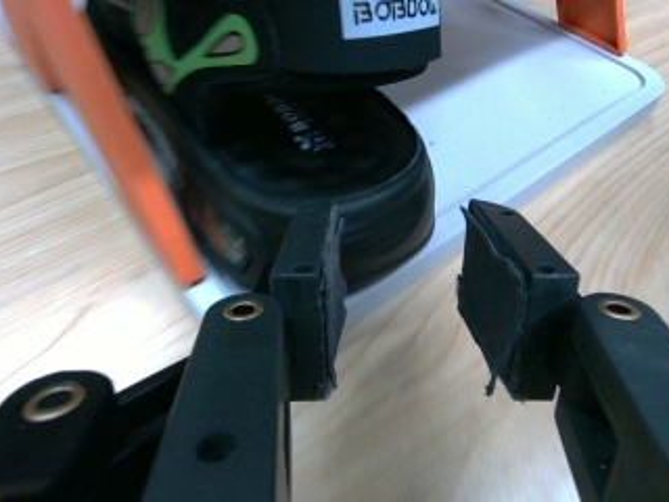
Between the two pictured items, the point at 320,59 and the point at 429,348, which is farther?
the point at 429,348

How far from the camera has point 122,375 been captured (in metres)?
0.125

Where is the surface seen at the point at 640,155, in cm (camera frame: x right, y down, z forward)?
(13.9, -4.3, 19.5)

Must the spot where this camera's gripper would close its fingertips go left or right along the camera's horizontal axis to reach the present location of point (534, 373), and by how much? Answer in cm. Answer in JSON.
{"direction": "right", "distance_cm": 2.3}

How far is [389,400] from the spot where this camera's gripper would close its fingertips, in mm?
48

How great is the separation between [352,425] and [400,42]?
0.314ft

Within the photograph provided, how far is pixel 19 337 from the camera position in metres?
0.131

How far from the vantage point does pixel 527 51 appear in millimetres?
223

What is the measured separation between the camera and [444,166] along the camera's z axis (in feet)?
0.554

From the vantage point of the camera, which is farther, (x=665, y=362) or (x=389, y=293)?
(x=389, y=293)

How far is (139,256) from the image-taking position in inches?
5.86

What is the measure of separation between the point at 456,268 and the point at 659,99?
0.150m

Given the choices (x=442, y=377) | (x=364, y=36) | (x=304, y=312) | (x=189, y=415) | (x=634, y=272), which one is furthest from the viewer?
(x=634, y=272)

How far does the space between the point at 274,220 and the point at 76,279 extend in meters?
0.077

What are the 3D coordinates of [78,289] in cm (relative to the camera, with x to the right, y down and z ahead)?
(-7.5, 1.1, 14.0)

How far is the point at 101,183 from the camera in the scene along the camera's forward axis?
0.168 metres

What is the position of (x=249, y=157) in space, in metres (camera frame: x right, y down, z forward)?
(-0.023, -0.025, 0.126)

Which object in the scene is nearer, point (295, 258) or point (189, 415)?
point (189, 415)

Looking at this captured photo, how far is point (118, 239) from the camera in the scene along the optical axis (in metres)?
0.153

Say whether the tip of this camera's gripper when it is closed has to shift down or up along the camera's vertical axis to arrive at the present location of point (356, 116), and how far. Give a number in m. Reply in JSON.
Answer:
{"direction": "up", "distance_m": 0.036}

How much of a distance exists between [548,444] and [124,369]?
115 millimetres

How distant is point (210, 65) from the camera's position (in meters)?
0.121

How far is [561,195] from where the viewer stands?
17.6cm

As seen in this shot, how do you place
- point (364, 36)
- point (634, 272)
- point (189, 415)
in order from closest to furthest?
point (189, 415) < point (364, 36) < point (634, 272)

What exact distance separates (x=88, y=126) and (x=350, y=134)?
0.220ft

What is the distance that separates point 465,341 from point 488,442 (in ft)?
0.096

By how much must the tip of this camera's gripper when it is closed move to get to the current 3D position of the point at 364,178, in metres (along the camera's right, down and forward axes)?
(-0.005, -0.015, 0.015)
